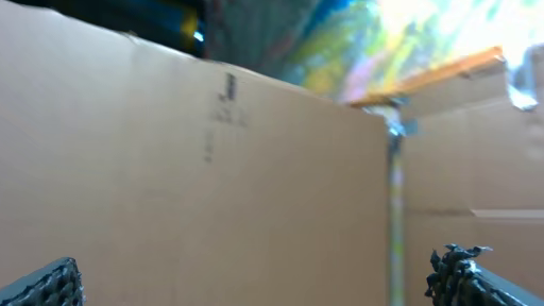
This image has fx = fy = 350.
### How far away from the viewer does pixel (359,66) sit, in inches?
59.2 inches

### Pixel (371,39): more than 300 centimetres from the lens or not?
No

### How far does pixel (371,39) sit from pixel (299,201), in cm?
89.9 centimetres

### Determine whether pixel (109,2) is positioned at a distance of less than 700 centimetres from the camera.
Yes

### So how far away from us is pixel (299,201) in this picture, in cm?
90.8 centimetres

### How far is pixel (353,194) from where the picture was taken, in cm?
104.2 centimetres

